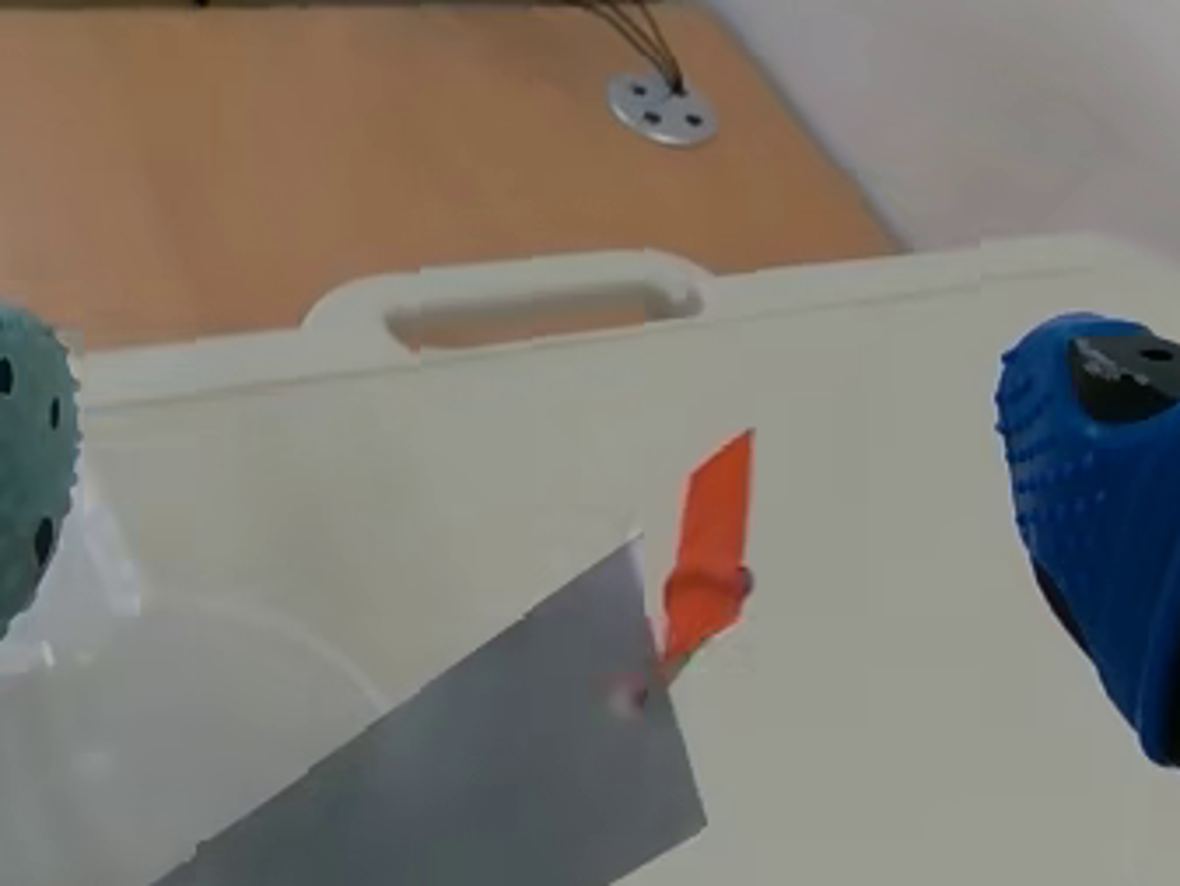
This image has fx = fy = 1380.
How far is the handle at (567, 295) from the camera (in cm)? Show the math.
True size ≈ 12.8 cm
Edges: (305, 322), (717, 281)
Apparent size = √((717 - 305)² + (322 - 281)²) = 414 px
Distance from the camera = focal length · true size / apparent size = 1380 · 12.8 / 414 = 42.7 cm
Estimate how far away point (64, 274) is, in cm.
64.4
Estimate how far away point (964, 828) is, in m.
0.32
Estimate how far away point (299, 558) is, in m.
0.32
